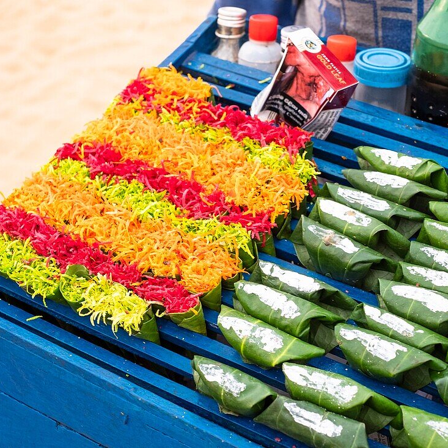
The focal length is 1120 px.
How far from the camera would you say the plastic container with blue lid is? 1045 millimeters
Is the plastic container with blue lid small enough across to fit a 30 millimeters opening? no
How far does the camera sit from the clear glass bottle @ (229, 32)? 1132 millimeters
